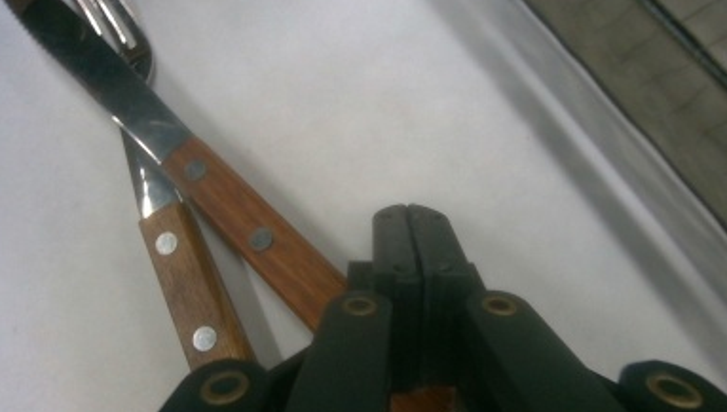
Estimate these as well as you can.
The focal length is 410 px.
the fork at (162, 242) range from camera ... 3.7 inches.
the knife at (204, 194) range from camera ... 3.7 inches.
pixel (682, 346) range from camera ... 3.9 inches.
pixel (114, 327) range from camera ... 4.6 inches.
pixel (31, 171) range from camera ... 5.3 inches.
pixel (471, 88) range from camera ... 4.8 inches.
